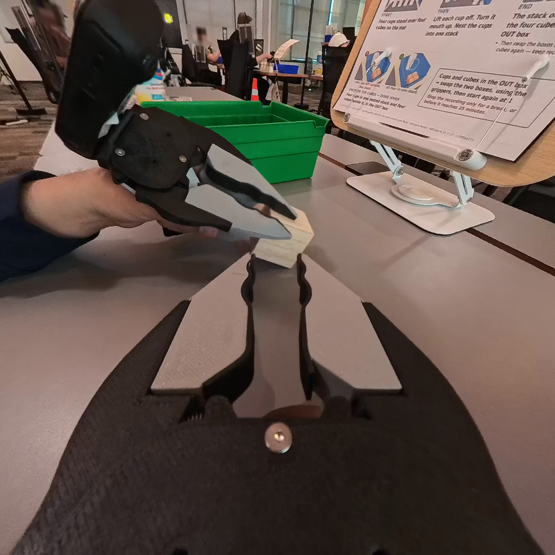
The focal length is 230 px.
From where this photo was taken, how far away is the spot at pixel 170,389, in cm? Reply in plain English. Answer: The depth of the spot at pixel 170,389 is 6.3 cm.
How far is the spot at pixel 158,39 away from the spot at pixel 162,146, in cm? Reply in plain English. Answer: From the spot at pixel 158,39 to the spot at pixel 162,146 it is 7.6 cm.
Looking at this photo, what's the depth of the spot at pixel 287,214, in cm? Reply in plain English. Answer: The depth of the spot at pixel 287,214 is 23.2 cm.
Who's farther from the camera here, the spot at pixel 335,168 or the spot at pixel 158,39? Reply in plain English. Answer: Ranking the spot at pixel 335,168 and the spot at pixel 158,39 by depth, the farther comes out as the spot at pixel 335,168.
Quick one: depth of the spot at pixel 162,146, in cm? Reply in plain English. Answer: Measured from the camera, the spot at pixel 162,146 is 18.3 cm away.
